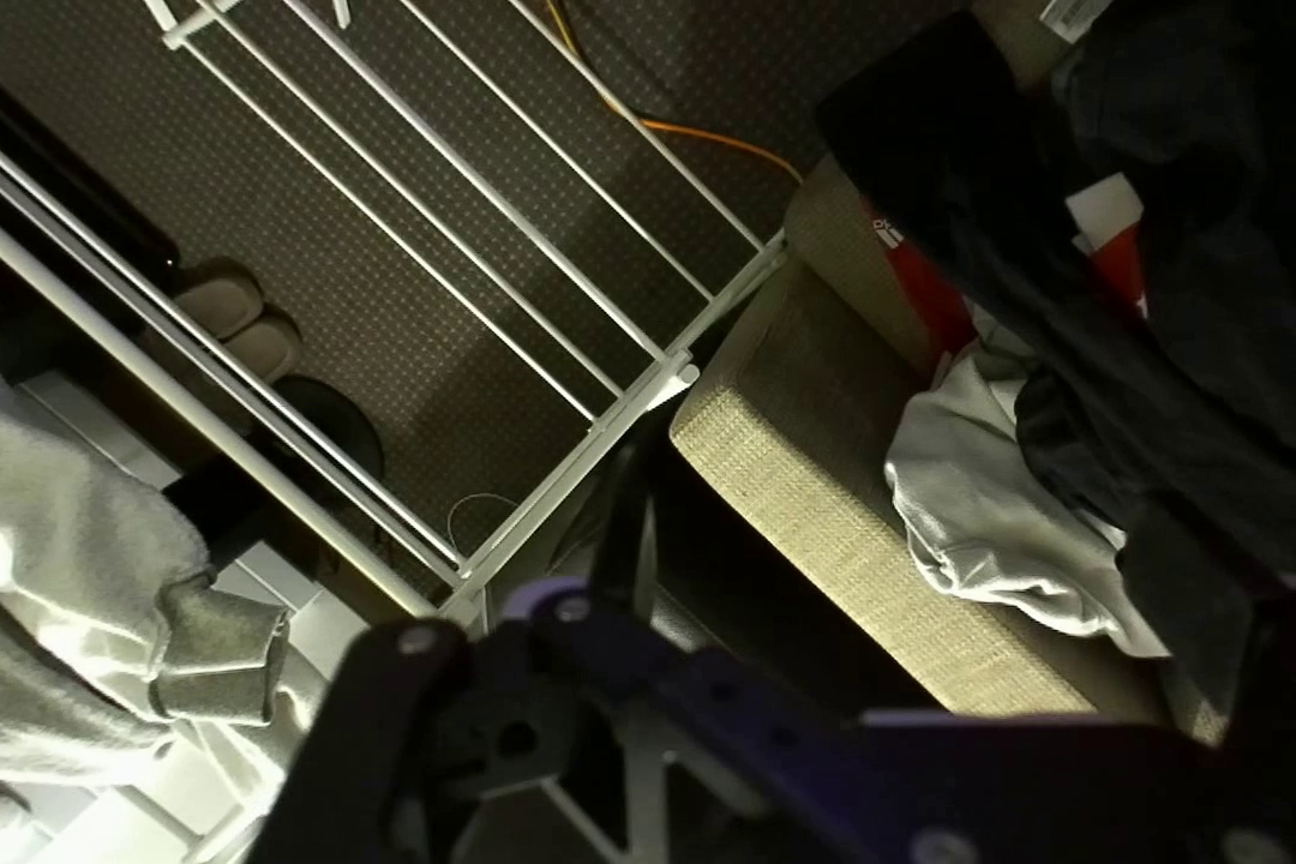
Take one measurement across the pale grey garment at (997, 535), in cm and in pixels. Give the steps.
Physical size ≈ 13.2 cm
Edge pixels: (922, 575), (1061, 503)
Apparent size = sqrt((1061 - 922)^2 + (575 - 503)^2) = 157 px
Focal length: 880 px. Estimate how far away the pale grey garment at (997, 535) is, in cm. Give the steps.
Distance = focal length * physical size / apparent size = 880 * 13.2 / 157 = 74.0 cm
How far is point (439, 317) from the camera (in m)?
1.569
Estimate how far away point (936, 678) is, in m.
0.823
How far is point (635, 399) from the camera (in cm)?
71.1
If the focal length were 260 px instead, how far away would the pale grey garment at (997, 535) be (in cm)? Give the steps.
Distance = focal length * physical size / apparent size = 260 * 13.2 / 157 = 21.9 cm
